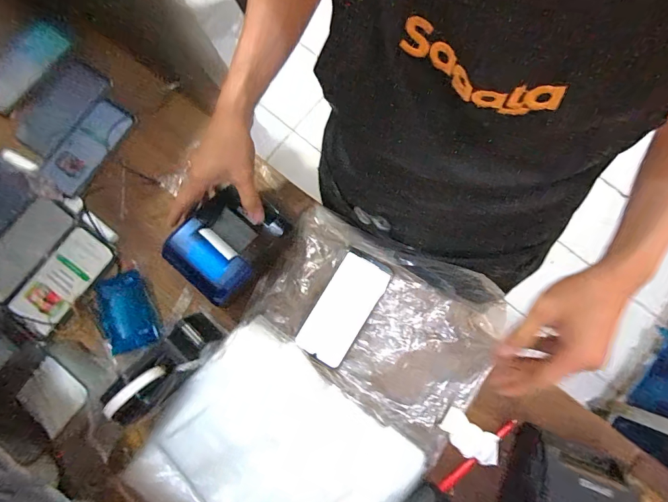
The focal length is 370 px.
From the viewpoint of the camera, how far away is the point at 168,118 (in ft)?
1.972

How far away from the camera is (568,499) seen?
16.68 inches

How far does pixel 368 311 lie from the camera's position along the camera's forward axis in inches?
21.46

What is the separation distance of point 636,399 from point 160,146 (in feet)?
4.763

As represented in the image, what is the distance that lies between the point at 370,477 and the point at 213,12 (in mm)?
1561

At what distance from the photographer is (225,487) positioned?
0.476 meters

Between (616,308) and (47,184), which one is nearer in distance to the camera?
(616,308)

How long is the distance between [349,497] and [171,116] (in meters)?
0.626

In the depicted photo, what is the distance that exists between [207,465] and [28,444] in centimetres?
22.9

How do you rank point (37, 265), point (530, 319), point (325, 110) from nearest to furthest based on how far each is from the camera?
1. point (530, 319)
2. point (37, 265)
3. point (325, 110)

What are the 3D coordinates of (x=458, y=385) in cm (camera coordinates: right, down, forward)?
(17.3, 18.8, 51.8)

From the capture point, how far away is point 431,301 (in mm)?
539

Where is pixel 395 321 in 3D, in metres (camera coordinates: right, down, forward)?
(0.090, 0.103, 0.544)

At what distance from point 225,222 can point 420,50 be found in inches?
13.13

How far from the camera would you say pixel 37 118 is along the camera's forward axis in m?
0.588

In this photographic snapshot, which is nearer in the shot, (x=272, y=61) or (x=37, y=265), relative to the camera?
(x=272, y=61)

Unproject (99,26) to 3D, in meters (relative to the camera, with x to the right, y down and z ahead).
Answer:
(-0.403, -0.385, 0.632)

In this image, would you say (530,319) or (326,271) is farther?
(326,271)

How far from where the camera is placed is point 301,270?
0.556 meters

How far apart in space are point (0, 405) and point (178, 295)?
0.825 feet

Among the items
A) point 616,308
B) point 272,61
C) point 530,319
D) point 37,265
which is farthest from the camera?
point 37,265

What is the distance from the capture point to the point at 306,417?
0.505 meters

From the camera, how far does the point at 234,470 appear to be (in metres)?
0.473
